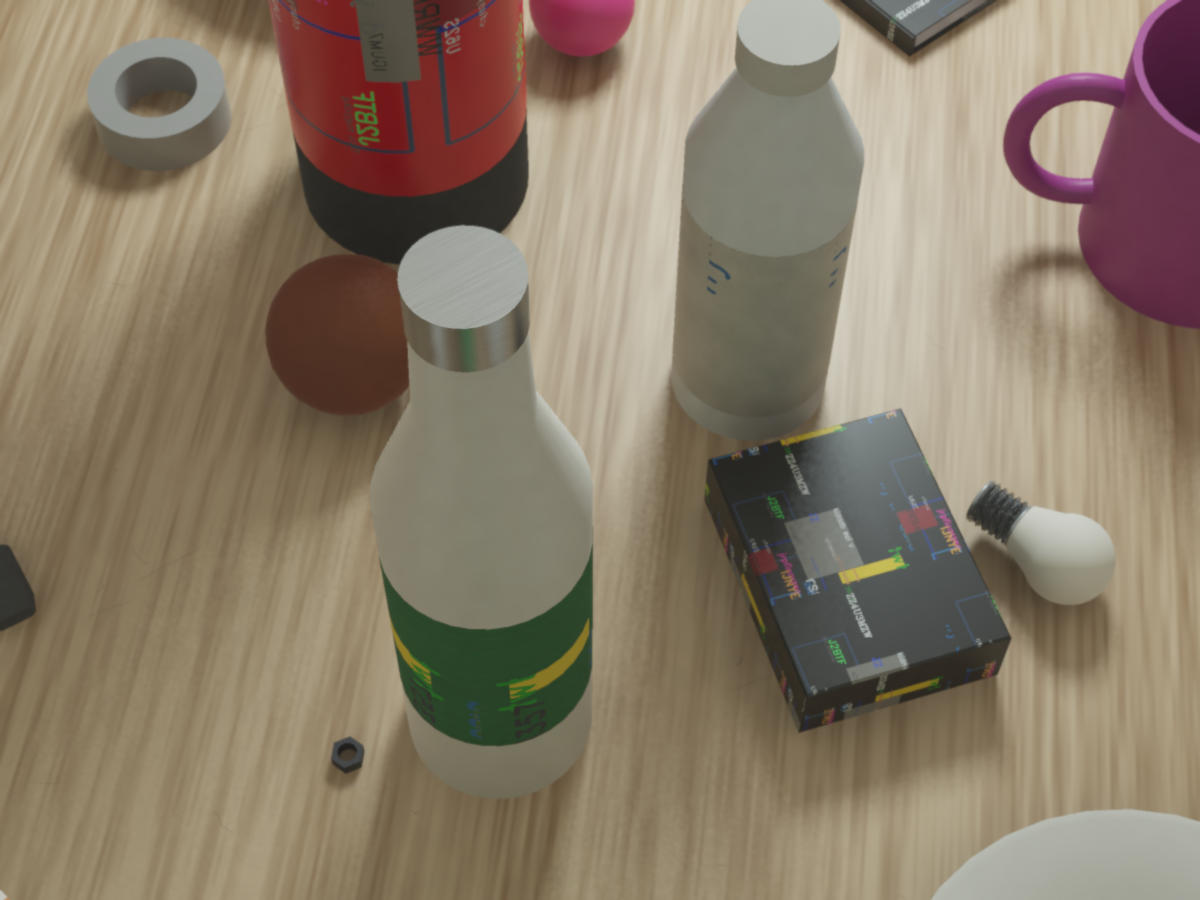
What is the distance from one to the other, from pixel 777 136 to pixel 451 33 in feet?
0.42

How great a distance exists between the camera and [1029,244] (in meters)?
0.76

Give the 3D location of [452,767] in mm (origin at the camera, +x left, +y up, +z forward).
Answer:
(46, -99, 622)

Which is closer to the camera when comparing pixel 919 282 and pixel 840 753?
pixel 840 753

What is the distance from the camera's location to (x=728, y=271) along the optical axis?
633 millimetres

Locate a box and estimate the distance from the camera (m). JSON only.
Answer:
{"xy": [853, 569], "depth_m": 0.649}

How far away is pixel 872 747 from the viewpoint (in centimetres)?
64.5

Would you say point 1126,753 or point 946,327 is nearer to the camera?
point 1126,753

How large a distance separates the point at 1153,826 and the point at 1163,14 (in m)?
0.28

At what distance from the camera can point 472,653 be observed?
550mm

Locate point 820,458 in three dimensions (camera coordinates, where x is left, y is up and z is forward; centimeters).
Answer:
(-7.5, -0.3, 67.2)

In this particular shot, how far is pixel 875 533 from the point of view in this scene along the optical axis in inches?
25.84

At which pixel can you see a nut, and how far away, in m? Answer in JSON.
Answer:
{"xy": [346, 746], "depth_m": 0.641}

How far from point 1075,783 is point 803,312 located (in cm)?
17.5

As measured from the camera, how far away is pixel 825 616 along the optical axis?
2.098 ft

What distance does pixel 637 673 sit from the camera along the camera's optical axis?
659mm

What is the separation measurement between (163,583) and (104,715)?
5.1cm

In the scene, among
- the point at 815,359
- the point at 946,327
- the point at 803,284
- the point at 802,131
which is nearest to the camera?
the point at 802,131

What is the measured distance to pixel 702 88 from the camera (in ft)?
2.63
